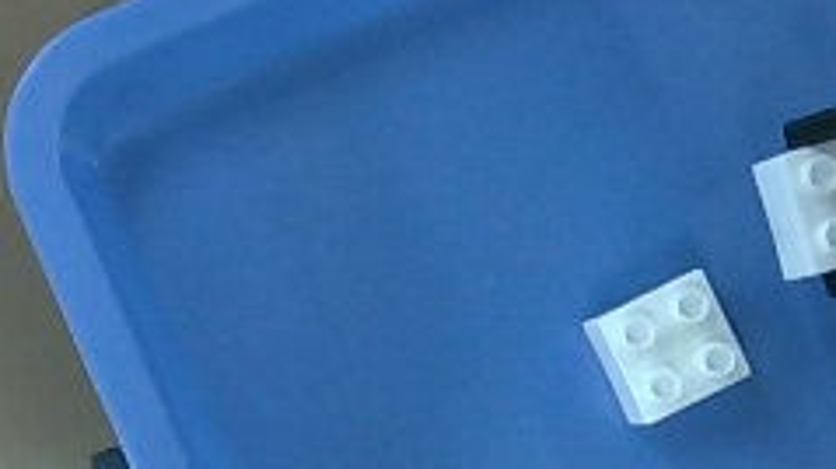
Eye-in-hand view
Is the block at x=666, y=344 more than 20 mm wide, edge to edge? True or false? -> True
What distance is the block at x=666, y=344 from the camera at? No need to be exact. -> ~443 mm
